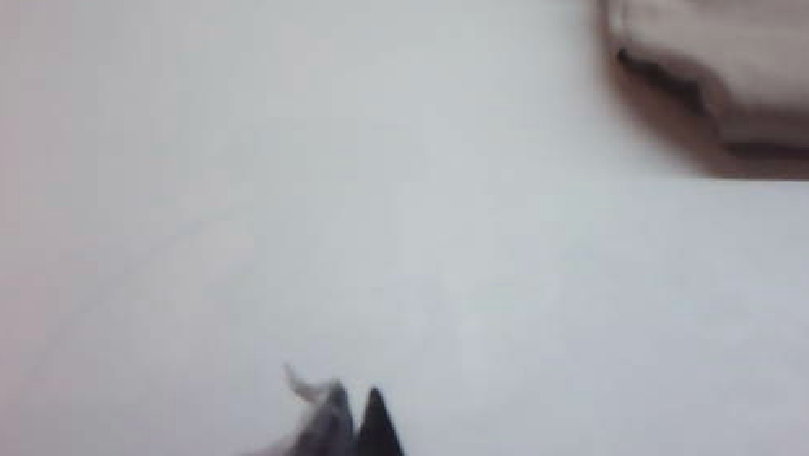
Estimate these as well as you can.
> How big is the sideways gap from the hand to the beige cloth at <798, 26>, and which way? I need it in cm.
18.6 cm to the right to line up with the beige cloth at <798, 26>.
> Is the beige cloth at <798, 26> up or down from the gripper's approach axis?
To aim directly at the beige cloth at <798, 26>, the end effector must shift, in its own frame, down.
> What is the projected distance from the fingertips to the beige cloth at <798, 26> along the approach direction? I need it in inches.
10.7 in more.
